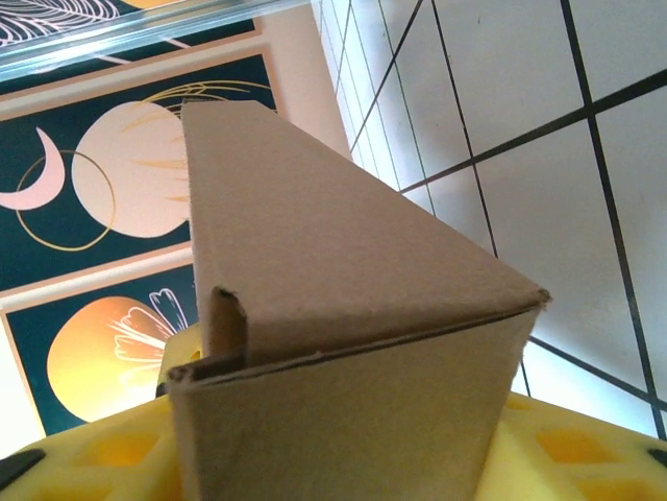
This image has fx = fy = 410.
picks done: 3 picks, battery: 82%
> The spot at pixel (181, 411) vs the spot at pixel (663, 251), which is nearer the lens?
The spot at pixel (181, 411) is the nearer one.
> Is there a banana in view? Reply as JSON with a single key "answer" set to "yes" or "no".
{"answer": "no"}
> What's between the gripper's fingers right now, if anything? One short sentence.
A brown cardboard box is between the yellow fingers.
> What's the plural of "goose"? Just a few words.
Geese
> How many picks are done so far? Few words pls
3 picks
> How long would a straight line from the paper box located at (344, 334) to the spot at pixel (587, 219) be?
I get 13.4 cm.
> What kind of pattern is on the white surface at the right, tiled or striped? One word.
Tiled
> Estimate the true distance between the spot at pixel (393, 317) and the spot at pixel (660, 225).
It comes to 10.8 cm.
